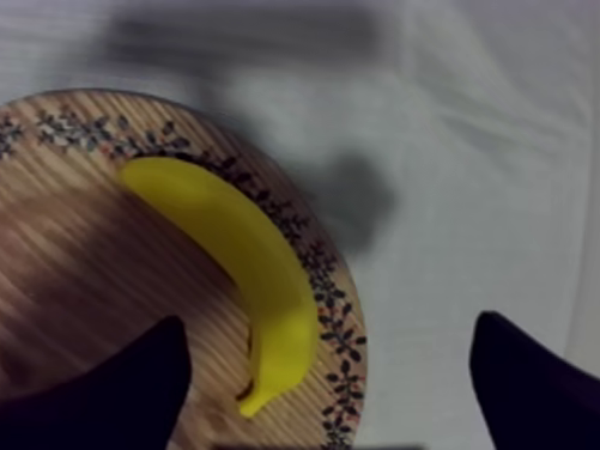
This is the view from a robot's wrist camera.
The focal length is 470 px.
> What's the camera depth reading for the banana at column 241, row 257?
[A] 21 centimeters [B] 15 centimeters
[A]
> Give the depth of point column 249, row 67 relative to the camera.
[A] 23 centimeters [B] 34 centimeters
[A]
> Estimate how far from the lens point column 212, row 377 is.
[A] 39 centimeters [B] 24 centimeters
[B]
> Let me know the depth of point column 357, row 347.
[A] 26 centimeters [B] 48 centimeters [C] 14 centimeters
[A]
